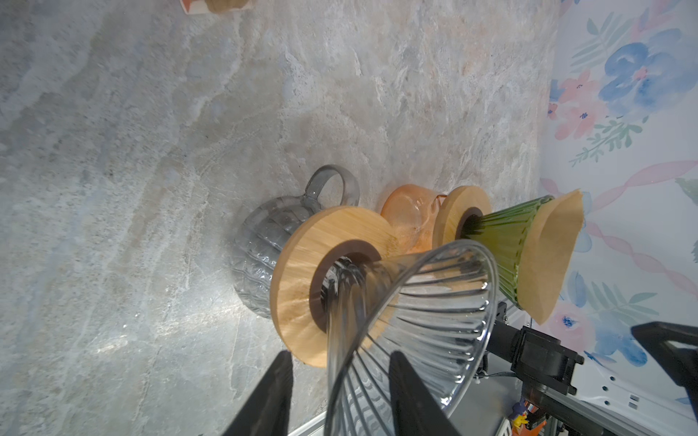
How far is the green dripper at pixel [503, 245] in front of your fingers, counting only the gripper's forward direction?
10.8 centimetres
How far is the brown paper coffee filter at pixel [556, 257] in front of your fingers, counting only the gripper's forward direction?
12.2 centimetres
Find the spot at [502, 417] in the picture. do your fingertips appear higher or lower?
Higher
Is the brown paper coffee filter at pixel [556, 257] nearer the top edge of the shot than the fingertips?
Yes
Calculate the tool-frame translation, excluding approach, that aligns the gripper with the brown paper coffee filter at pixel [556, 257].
Right: 19.7 centimetres; down: 3.8 centimetres
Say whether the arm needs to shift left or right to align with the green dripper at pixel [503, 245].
Right
